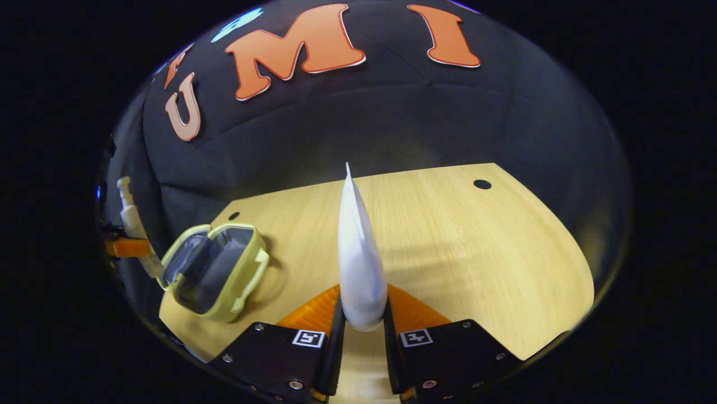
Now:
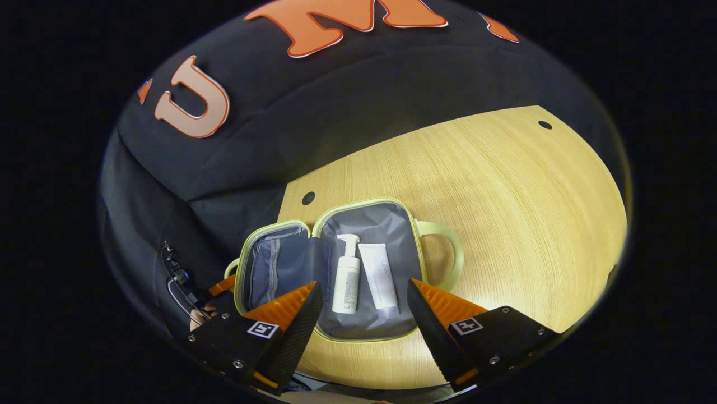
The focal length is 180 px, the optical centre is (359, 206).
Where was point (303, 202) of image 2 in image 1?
[230, 218]
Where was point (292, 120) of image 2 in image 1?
[234, 151]
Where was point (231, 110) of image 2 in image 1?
[200, 128]
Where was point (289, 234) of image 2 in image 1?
[205, 236]
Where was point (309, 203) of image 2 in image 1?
[232, 219]
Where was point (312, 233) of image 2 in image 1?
[208, 236]
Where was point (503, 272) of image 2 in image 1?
hidden
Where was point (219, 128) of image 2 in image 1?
[192, 138]
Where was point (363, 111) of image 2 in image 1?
[281, 156]
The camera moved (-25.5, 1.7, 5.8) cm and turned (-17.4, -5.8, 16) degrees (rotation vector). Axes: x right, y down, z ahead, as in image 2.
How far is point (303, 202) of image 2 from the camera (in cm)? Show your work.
In image 1: (230, 218)
Lens distortion: too large to triangulate
Depth: about 56.3 cm
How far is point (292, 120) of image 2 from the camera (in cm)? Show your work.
In image 1: (234, 151)
Lens distortion: too large to triangulate
Depth: about 37.2 cm
